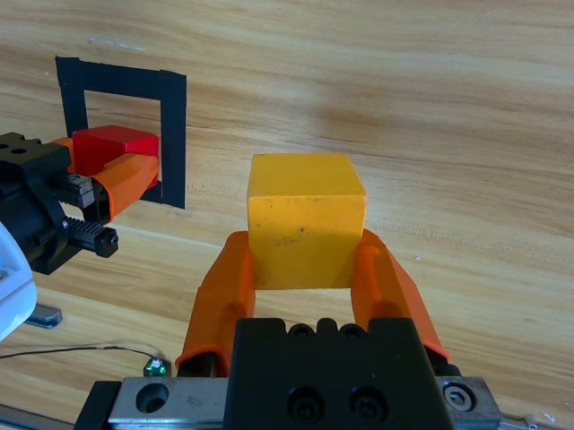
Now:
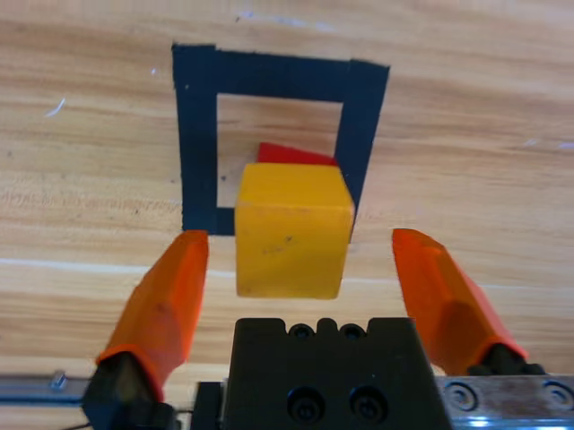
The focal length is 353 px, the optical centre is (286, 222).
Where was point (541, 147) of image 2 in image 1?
[311, 142]
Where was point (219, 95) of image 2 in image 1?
[85, 90]
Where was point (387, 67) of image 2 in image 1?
[185, 76]
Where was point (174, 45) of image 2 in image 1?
[56, 57]
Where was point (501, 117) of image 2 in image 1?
[273, 116]
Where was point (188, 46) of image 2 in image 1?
[64, 57]
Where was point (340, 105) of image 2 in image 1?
[159, 101]
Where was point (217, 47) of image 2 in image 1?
[80, 59]
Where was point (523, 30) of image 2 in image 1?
[270, 52]
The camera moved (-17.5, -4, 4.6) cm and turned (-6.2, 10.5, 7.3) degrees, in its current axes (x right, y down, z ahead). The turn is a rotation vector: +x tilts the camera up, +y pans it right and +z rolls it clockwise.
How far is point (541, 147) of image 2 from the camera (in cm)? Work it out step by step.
Same point in image 1: (311, 142)
Lens distortion: small
Without the rotation = (311, 142) rotated by (6.2, -10.5, -7.3) degrees = (233, 102)
Shift in x = 233 − 541 = -308 px
Pixels from centre = 233 − 286 = -53 px
Depth = (focal length × move right − pixels from centre × move ahead) ÷ shift = (353 × (-17.5) − (-53) × 4.6) ÷ (-308) = (-6177.5 − (-243.8)) ÷ (-308) = -5933.7 ÷ (-308) = 19.3 cm
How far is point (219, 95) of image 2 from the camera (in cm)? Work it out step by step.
Same point in image 1: (85, 90)
Lens distortion: small
Without the rotation = (85, 90) rotated by (6.2, -10.5, -7.3) degrees = (-47, 58)
Shift in x = -47 − 219 = -266 px
Pixels from centre = -47 − 286 = -333 px
Depth = (focal length × move right − pixels from centre × move ahead) ÷ shift = (353 × (-17.5) − (-333) × 4.6) ÷ (-266) = (-6177.5 − (-1531.8)) ÷ (-266) = -4645.7 ÷ (-266) = 17.5 cm
